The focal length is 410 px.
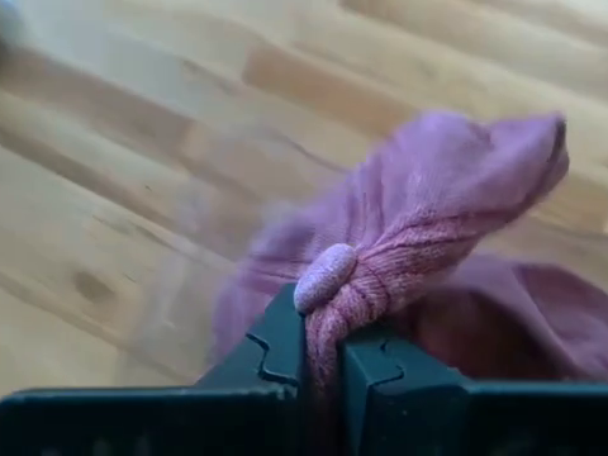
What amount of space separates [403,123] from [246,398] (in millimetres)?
322

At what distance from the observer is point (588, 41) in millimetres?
340

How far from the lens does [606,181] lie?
12.49 inches

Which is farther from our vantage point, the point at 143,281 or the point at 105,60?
the point at 105,60

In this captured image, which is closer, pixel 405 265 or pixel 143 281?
pixel 405 265

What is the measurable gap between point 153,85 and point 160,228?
0.415 feet

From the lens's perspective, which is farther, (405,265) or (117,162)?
(117,162)

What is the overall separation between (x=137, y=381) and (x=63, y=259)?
0.12 metres

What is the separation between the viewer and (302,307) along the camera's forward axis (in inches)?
3.47

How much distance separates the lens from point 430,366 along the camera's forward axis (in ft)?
0.21

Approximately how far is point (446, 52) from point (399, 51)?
0.04 metres

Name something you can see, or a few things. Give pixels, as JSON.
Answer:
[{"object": "purple knit hat", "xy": [430, 204]}]

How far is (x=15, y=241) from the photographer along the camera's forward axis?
0.32 m

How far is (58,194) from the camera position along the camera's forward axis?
324mm

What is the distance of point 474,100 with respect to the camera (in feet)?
1.09

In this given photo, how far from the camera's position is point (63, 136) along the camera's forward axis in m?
0.34

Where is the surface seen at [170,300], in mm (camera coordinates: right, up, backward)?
(-102, -56, -305)

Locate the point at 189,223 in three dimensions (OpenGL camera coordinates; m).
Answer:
(-0.091, 0.004, -0.317)
